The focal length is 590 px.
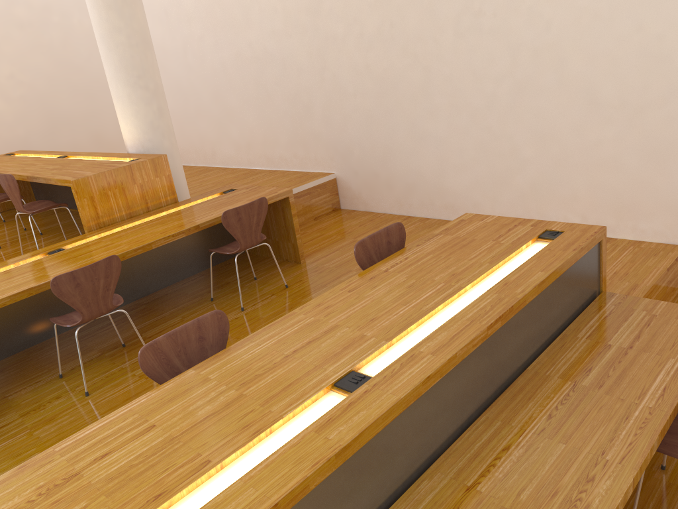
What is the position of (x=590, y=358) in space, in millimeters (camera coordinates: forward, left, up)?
(2307, -987, -410)

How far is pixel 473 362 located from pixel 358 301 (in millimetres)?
556

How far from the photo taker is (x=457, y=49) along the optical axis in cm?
451

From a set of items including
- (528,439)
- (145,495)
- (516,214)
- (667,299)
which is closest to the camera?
(145,495)

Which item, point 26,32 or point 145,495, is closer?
point 145,495

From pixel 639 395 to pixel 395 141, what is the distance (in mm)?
3563

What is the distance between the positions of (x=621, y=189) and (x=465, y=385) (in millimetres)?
2689

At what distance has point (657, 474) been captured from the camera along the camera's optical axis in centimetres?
249

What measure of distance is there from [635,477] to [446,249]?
1310 millimetres

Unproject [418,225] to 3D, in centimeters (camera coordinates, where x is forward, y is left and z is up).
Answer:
(512, -69, 25)

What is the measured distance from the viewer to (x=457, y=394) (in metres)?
1.97

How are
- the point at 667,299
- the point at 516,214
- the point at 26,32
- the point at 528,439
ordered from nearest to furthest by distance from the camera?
the point at 528,439 < the point at 667,299 < the point at 516,214 < the point at 26,32

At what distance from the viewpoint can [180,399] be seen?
74.6 inches

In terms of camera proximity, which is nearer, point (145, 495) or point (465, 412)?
point (145, 495)

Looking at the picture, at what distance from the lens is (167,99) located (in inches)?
295

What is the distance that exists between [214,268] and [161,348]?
2759mm

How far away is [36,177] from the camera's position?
449 cm

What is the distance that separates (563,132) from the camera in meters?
4.18

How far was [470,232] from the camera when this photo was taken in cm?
295

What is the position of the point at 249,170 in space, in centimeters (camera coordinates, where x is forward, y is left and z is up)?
(670, 102, 96)

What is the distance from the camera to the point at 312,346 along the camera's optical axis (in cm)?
209

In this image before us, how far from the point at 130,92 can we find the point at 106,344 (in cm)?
213

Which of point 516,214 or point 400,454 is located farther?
point 516,214
